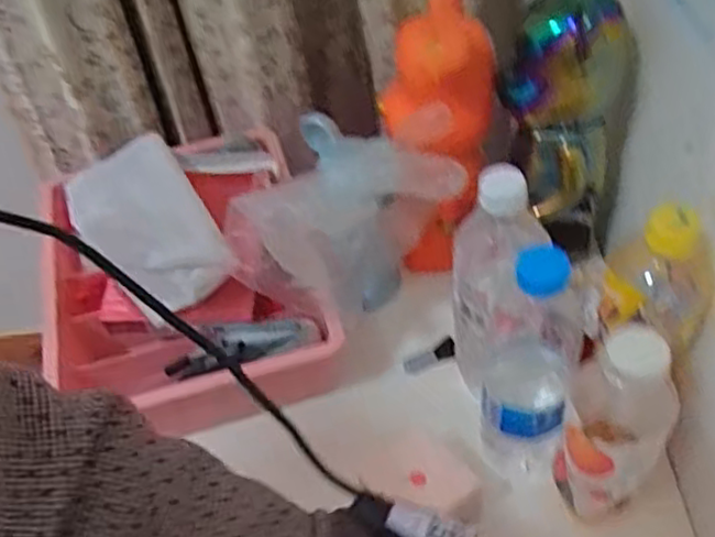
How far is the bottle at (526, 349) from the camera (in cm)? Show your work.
Edge pixels: (554, 245), (510, 481)
True size: about 17.0 cm
Apparent size = sqrt((554 - 510)^2 + (481 - 245)^2) = 240 px
Focal length: about 760 px
Distance from the camera = focal length * true size / apparent size = 760 * 17.0 / 240 = 53.8 cm
